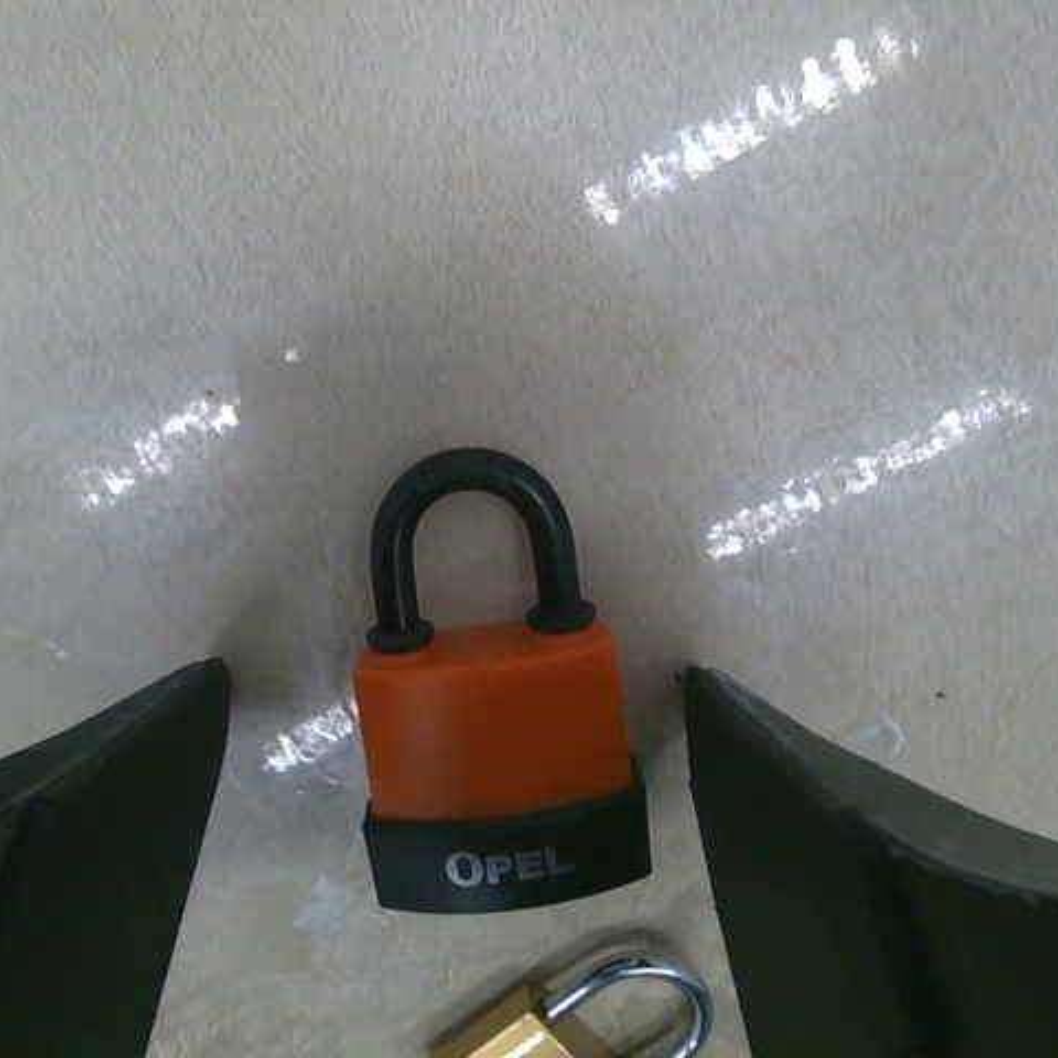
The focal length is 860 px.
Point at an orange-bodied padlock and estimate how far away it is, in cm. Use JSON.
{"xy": [510, 805], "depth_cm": 13.3}
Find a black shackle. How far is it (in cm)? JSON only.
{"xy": [450, 472], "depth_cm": 13.3}
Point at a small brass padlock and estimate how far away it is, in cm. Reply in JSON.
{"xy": [534, 1023], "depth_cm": 16.1}
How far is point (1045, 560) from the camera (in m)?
0.146
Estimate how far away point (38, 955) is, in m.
0.083
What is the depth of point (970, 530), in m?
0.144
